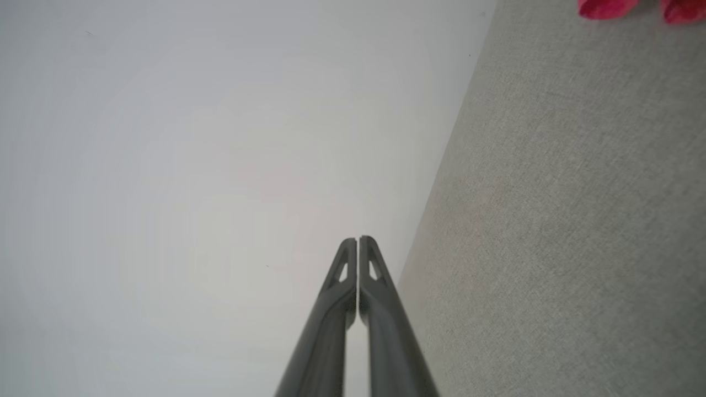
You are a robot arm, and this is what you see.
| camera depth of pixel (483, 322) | 9.2 in |
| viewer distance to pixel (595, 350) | 5.5 in |
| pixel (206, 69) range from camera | 19.5 in |
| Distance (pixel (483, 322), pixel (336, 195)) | 17.8 in |
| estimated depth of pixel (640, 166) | 5.1 in |
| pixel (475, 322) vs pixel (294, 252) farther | Pixel (294, 252) |
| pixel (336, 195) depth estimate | 25.5 in |
